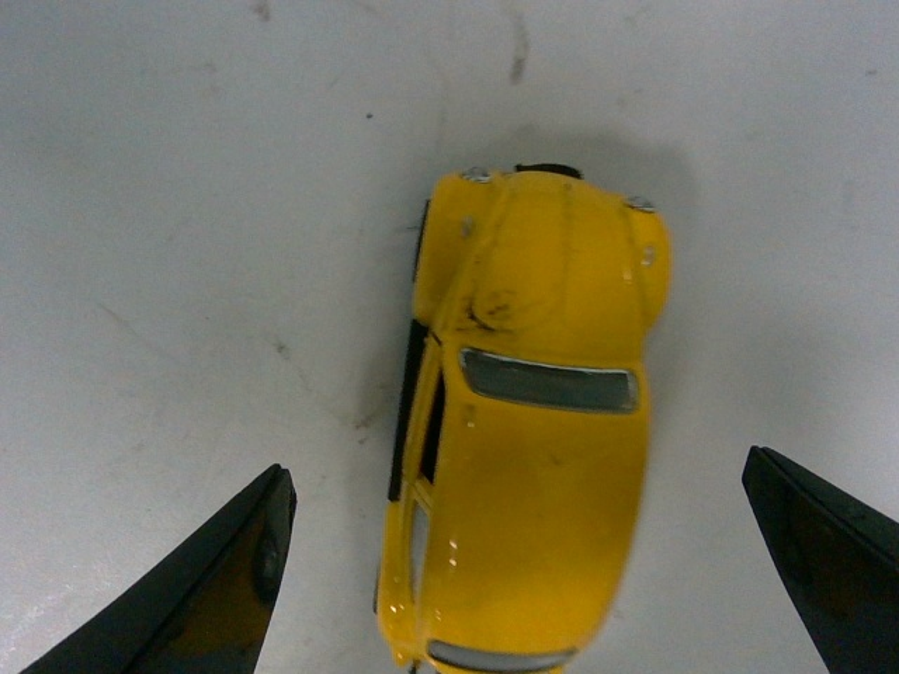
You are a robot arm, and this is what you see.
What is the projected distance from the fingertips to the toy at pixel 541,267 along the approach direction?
11 mm
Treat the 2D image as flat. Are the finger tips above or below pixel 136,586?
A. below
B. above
B
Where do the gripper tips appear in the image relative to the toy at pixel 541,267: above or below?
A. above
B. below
B
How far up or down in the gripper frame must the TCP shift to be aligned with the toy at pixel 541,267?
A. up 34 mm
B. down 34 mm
A
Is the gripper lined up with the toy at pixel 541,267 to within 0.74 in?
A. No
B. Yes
A
